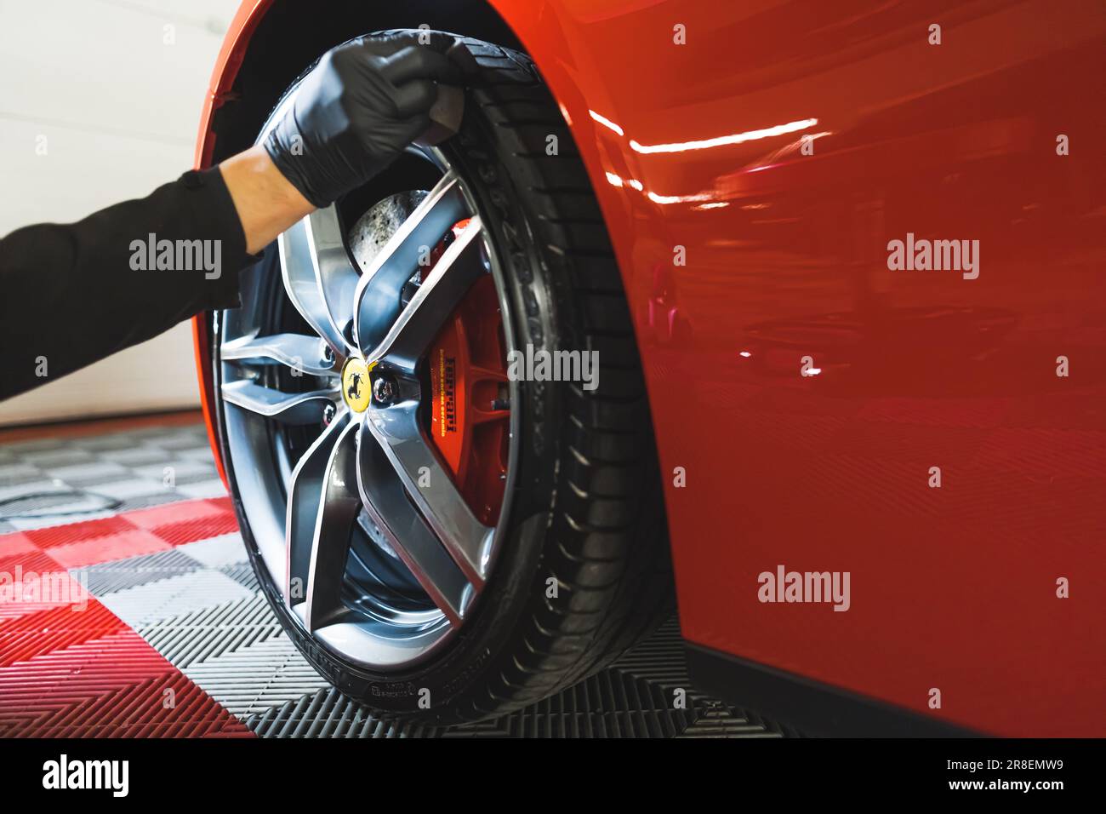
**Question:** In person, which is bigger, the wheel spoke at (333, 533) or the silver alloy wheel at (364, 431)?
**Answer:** the silver alloy wheel

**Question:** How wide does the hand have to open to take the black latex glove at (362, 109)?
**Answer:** 4.3 inches

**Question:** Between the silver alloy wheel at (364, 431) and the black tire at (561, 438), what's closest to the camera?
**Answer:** the black tire

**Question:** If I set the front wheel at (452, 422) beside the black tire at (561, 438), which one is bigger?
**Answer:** the front wheel

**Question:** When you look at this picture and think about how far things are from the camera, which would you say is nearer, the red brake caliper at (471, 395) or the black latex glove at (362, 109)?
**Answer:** the black latex glove

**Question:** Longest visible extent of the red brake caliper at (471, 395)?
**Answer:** 12.3 inches

